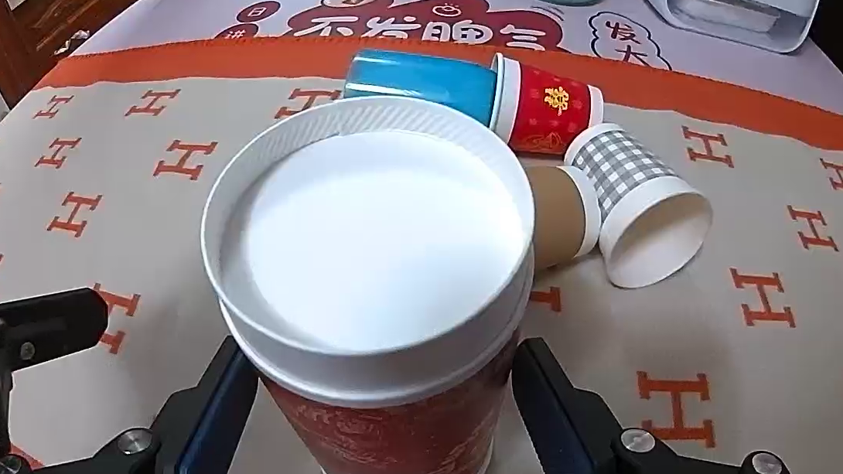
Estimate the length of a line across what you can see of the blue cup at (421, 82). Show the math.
Real size ~ 10.1 cm
Endpoints: (349, 67), (493, 97)
Apparent size = sqrt((493 - 349)**2 + (97 - 67)**2) = 147 px
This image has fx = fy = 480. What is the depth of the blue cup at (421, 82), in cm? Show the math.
Depth = focal length * real size / apparent size = 480 * 10.1 / 147 = 33.0 cm
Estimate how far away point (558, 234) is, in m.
0.235
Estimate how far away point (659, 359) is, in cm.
22.8
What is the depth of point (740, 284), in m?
0.250
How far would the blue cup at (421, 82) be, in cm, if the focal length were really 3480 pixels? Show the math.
Depth = focal length * real size / apparent size = 3480 * 10.1 / 147 = 239.1 cm
